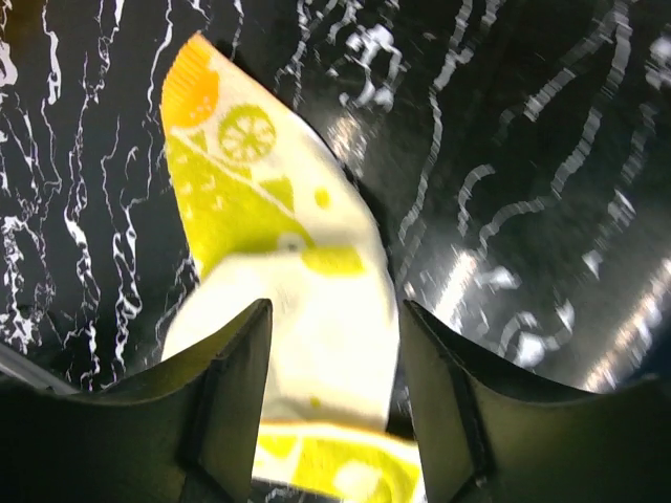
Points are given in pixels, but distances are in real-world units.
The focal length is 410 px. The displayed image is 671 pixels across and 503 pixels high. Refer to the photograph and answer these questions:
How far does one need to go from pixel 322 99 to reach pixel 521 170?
0.396ft

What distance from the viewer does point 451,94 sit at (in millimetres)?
220

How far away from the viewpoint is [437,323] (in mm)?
120

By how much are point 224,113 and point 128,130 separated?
96mm

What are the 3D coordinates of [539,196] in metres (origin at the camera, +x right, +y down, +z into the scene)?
(0.108, -0.032, 0.220)

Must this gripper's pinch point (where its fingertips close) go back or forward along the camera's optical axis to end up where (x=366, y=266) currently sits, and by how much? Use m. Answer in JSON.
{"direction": "forward", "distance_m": 0.093}

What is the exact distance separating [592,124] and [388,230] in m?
0.120

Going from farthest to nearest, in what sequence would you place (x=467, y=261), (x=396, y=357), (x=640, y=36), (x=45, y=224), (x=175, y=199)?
(x=45, y=224)
(x=175, y=199)
(x=396, y=357)
(x=467, y=261)
(x=640, y=36)

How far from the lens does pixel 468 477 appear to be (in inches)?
2.88

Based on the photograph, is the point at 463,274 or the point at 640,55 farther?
the point at 463,274

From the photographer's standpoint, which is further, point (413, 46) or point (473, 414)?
point (413, 46)

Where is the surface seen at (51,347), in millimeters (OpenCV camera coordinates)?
(-295, 94, 416)

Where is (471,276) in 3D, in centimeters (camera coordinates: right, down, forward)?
(7.9, 1.2, 24.6)

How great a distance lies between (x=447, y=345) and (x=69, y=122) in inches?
13.60

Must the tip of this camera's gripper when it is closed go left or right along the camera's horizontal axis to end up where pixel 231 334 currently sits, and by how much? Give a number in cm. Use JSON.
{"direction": "left", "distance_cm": 2.7}

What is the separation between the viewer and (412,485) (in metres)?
0.291

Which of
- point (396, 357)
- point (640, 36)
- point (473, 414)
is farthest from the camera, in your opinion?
point (396, 357)

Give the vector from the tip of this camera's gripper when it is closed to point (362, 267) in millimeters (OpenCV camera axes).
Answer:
(15, -12, 93)

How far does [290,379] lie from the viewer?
31.3 centimetres

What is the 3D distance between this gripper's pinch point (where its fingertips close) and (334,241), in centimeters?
10.7

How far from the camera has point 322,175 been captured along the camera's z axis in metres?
0.251

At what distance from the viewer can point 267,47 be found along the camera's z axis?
0.246 m

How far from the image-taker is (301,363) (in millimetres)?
302

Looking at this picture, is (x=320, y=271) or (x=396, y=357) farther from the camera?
(x=396, y=357)

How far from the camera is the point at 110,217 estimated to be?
1.092 feet

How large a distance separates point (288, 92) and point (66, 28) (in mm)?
182

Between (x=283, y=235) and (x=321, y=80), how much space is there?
98 millimetres
